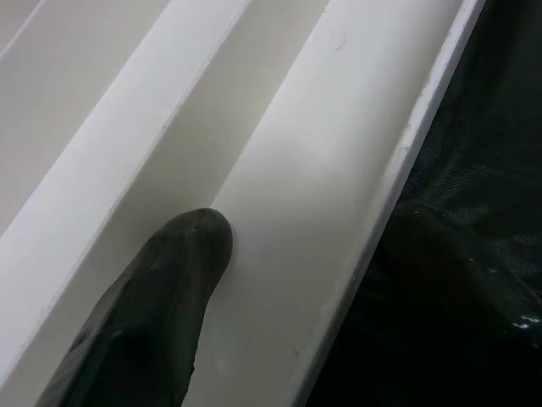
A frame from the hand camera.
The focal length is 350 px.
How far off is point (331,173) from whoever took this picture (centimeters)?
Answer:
roughly 11.3 centimeters
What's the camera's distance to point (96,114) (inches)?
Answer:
roughly 5.9 inches
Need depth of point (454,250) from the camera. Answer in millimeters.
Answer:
roughly 70 millimeters
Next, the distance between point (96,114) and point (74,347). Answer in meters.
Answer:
roughly 0.117 meters
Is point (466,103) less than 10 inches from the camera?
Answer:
yes
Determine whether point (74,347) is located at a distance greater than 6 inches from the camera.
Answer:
no
